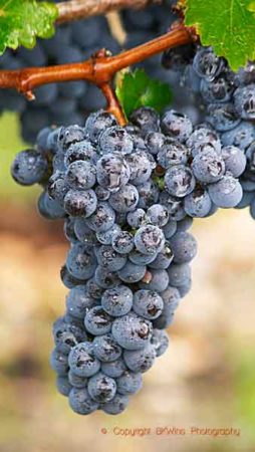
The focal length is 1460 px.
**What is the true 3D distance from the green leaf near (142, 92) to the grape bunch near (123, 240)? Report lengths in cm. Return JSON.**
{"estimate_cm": 12.3}

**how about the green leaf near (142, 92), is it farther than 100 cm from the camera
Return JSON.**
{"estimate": false}

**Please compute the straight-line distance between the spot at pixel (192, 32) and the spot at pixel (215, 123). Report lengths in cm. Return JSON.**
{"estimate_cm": 4.5}

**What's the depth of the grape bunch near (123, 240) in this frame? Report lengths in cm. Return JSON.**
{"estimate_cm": 62.5}

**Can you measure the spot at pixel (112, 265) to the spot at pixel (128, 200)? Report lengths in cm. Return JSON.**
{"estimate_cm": 3.1}

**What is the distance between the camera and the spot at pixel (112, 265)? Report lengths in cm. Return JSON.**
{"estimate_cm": 63.3}

